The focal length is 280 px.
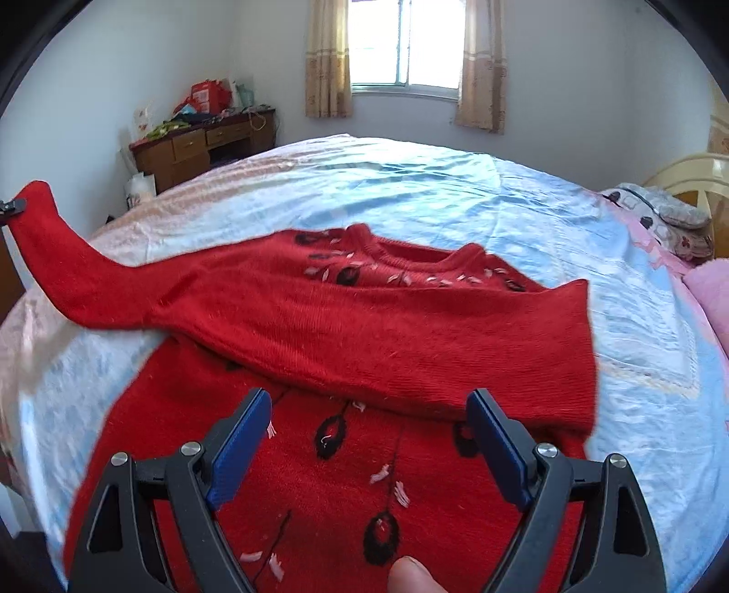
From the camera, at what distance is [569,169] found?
1.399m

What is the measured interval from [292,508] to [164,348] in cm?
16.9

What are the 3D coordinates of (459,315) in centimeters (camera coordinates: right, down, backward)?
(7.8, 0.1, -22.5)

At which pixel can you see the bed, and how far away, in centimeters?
(455,182), 57.7 centimeters

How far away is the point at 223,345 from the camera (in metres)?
0.184

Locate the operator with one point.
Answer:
[410, 574]

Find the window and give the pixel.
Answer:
[403,44]

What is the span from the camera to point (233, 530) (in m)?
0.103

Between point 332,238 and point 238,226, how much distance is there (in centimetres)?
16.7

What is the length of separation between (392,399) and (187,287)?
0.750ft

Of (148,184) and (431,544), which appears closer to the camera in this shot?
(431,544)

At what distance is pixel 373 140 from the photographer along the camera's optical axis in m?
1.078

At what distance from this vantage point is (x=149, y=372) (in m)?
0.173

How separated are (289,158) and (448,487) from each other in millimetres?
855

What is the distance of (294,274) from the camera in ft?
0.883

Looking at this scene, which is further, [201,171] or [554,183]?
[201,171]

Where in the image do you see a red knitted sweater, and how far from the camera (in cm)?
(346, 346), 19.8 cm

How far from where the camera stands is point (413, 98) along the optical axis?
1.564m

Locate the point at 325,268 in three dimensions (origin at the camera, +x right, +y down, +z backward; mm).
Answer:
(-40, -45, -273)

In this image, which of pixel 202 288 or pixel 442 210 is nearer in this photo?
pixel 202 288

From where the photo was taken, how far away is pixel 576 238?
1.305 feet
